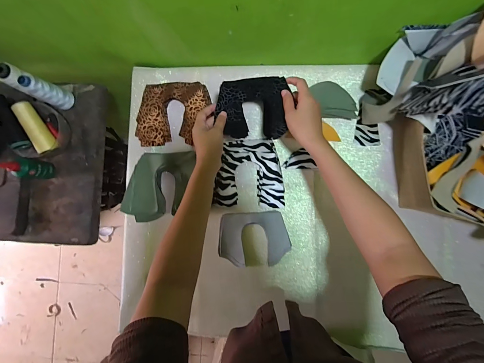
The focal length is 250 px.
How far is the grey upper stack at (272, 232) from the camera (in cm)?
54.4
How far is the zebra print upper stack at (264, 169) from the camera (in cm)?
54.7
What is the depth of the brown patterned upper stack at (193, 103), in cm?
56.1
